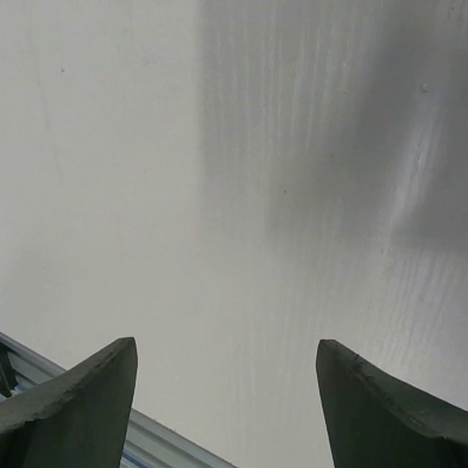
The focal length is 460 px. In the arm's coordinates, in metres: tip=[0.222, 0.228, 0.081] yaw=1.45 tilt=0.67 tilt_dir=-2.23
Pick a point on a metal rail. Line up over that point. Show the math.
Metal rail: pixel (199, 467)
Going straight down, the gripper lands at: (309, 255)
Gap right in the picture ≈ -0.069 m
Gap up in the picture ≈ -0.197 m
Picture right, in the arm's axes = (cos(yaw), sin(yaw)) = (cos(1.45), sin(1.45)) = (0.121, 0.993)
Picture up, in the arm's axes = (-sin(yaw), cos(yaw)) = (-0.993, 0.121)
Move = gap right × picture right + gap up × picture up = -0.069 × (0.121, 0.993) + (-0.197) × (-0.993, 0.121) = (0.187, -0.092) m
Target = tip + move = (0.222, 0.228) + (0.187, -0.092) = (0.409, 0.136) m
Length of the move = √(0.187² + (-0.092)²) = 0.208 m
Lined up already (within 0.02 m)? 0.208 ≥ 0.02, so no
